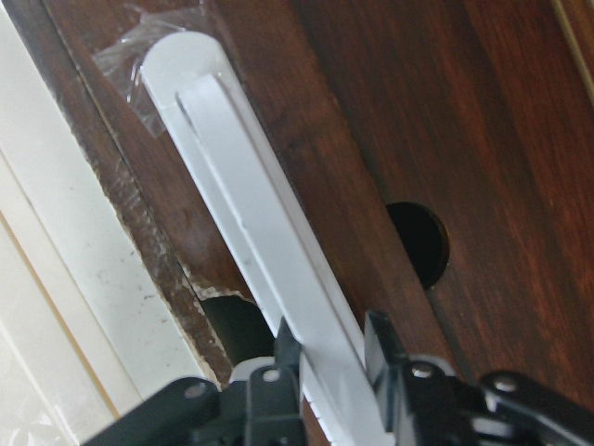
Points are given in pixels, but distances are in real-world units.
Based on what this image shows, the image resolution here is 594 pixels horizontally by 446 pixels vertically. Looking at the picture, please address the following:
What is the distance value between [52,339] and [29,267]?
31 millimetres

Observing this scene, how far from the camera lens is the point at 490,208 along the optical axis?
0.187 meters

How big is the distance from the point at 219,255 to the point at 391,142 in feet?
0.286

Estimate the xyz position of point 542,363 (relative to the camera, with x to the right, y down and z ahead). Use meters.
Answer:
(0.108, 0.062, 0.191)

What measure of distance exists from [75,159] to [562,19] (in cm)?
20.9

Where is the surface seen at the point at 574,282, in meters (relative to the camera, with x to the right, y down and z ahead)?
(0.121, 0.026, 0.190)

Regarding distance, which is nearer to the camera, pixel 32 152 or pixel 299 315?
pixel 299 315

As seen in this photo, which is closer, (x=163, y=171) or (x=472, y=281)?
(x=163, y=171)

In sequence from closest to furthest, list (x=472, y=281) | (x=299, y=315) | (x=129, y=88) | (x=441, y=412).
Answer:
1. (x=441, y=412)
2. (x=299, y=315)
3. (x=129, y=88)
4. (x=472, y=281)

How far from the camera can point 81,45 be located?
0.532ft

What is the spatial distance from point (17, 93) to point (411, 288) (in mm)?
177

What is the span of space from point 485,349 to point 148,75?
0.176 m

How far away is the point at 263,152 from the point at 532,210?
4.77 inches

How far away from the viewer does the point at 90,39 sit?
16.2 centimetres

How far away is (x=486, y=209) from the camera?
0.187 m

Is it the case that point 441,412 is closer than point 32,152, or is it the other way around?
point 441,412

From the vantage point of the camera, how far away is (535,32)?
181 mm

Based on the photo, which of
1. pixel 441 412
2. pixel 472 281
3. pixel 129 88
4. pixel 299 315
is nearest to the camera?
pixel 441 412

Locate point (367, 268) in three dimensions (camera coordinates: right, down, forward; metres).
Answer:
(0.028, 0.018, 0.179)

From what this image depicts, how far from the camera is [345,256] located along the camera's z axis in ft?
0.584

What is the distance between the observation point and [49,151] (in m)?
0.170

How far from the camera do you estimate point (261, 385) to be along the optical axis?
0.338 ft

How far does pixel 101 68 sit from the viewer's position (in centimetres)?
16.3
